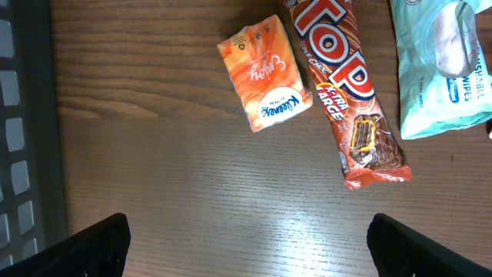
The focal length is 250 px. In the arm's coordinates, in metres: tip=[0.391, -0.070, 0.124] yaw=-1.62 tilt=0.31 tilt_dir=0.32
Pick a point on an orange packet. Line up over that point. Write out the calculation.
Orange packet: at (257, 54)
Going straight down, the gripper lands at: (264, 152)
Offset right in the picture ≈ -0.005 m
Offset up in the picture ≈ 0.080 m
Picture right, in the arm's axes = (cos(yaw), sin(yaw)) = (cos(-1.62), sin(-1.62)) = (-0.049, -0.999)
Picture up, in the arm's axes = (-sin(yaw), cos(yaw)) = (0.999, -0.049)
Move = offset right * picture right + offset up * picture up = -0.005 * (-0.049, -0.999) + 0.080 * (0.999, -0.049) = (0.080, 0.001) m
Goal = tip + move = (0.391, -0.070) + (0.080, 0.001) = (0.471, -0.069) m
Distance to move = sqrt(0.080^2 + 0.001^2) = 0.080 m
Lined up before the move (within 0.02 m)? 0.080 >= 0.02, so no
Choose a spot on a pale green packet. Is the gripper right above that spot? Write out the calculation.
Pale green packet: at (444, 103)
Going straight down, the gripper lands at: (264, 152)
Offset right in the picture ≈ 0.123 m
Offset up in the picture ≈ 0.047 m
Picture right, in the arm's axes = (cos(yaw), sin(yaw)) = (cos(-1.62), sin(-1.62)) = (-0.049, -0.999)
Picture up, in the arm's axes = (-sin(yaw), cos(yaw)) = (0.999, -0.049)
Move = offset right * picture right + offset up * picture up = 0.123 * (-0.049, -0.999) + 0.047 * (0.999, -0.049) = (0.041, -0.125) m
Goal = tip + move = (0.391, -0.070) + (0.041, -0.125) = (0.432, -0.195) m
Distance to move = sqrt(0.041^2 + (-0.125)^2) = 0.132 m
Lined up (within 0.02 m)? 0.132 >= 0.02, so no
